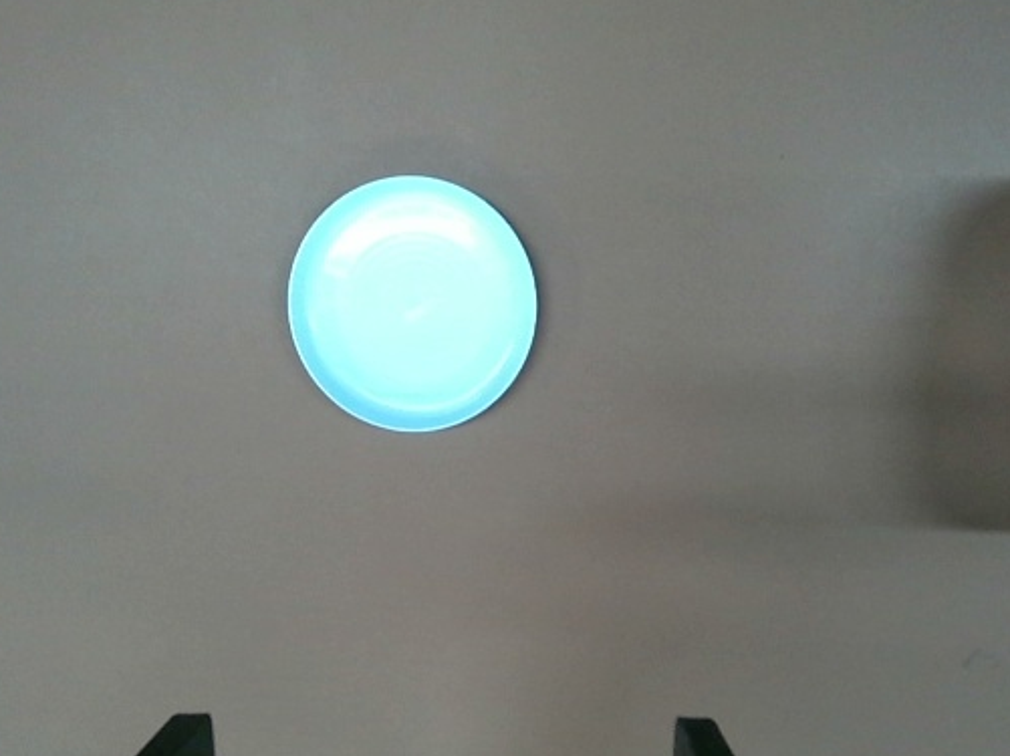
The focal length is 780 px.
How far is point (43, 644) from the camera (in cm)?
68.3
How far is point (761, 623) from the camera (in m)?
0.627
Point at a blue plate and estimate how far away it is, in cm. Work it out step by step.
Position in the image: (412, 281)
Edge pixels: (412, 176), (412, 430)
Span in pixels = 430 - 176 = 254 px
True span ≈ 18.4 cm
Distance from the camera = focal length × true span / span in pixels = 780 × 18.4 / 254 = 56.5 cm
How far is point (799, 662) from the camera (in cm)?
63.2
